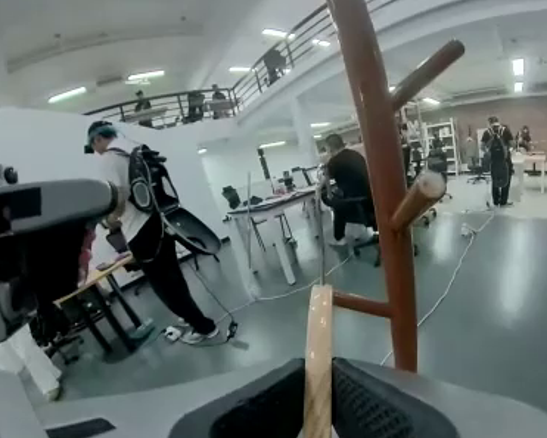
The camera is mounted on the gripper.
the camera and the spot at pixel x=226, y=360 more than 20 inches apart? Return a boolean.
true
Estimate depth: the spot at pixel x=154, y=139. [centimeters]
385.9 centimeters
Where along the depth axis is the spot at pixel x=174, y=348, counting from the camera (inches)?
65.0 inches
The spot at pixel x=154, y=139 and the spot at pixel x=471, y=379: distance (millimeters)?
4947 millimeters
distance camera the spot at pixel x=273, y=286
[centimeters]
217.6 centimeters
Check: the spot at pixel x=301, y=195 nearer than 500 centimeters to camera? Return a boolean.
true
